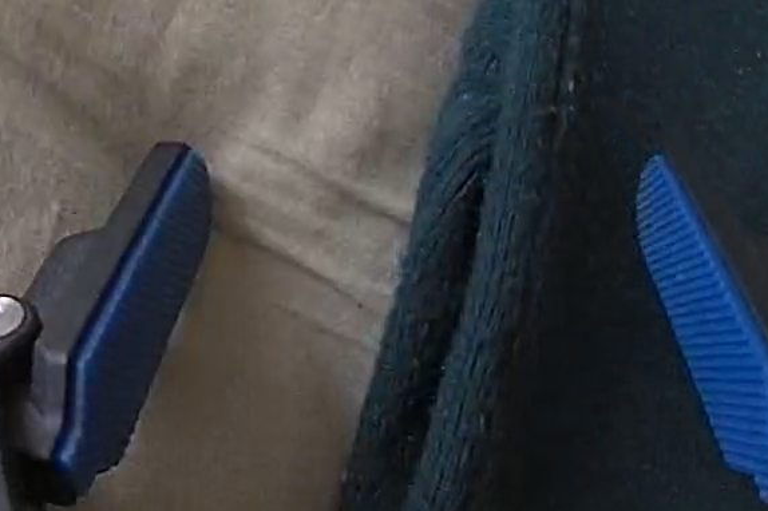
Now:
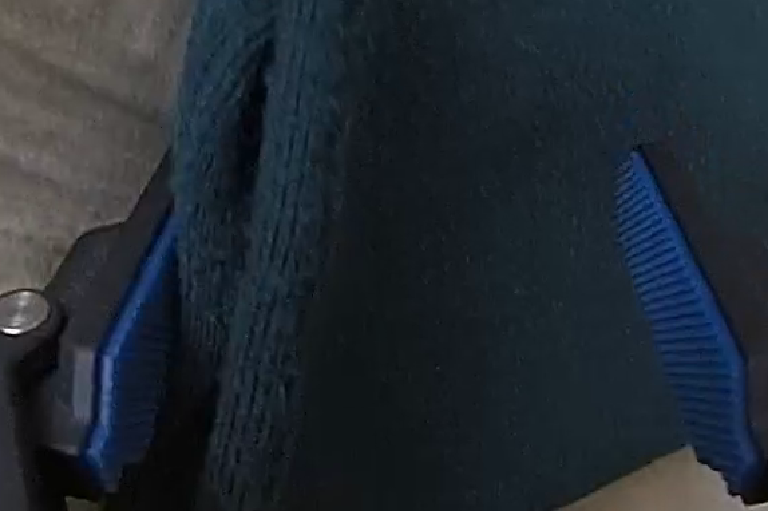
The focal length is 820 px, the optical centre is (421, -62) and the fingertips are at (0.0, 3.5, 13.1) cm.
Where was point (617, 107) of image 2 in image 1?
out of view
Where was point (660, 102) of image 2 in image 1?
out of view
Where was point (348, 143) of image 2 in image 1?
[550, 232]
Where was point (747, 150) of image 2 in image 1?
out of view
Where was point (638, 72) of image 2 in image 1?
out of view
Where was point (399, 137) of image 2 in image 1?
[615, 255]
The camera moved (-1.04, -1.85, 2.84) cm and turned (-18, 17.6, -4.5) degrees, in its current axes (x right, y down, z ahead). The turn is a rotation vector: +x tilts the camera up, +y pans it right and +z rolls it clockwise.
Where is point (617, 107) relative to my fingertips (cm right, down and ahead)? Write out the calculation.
Match in image 1: out of view, so can't triangulate
Depth by eye ≈ 17.5 cm
Right of the camera = (x - centre x) × depth / focal length = (617 - 421) × 17.5 / 820 = 4.2 cm
Down from the camera = (y - centre y) × depth / focal length = (107 - (-62)) × 17.5 / 820 = 3.6 cm
Offset = (right, down, depth) - fingertips = (4.2, 3.6, 17.5) - (0.0, 3.5, 13.1) = (4.2, 0.1, 4.4) cm
Is that point where the fingertips would close? no
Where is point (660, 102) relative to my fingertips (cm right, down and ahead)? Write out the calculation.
Match in image 1: out of view, so can't triangulate
Depth by eye ≈ 19.1 cm
Right of the camera ≈ 5.8 cm
Down from the camera ≈ 4.0 cm
Offset = (right, down, depth) - fingertips = (5.8, 4.0, 19.1) - (0.0, 3.5, 13.1) = (5.8, 0.5, 6.0) cm
Is that point where the fingertips would close? no
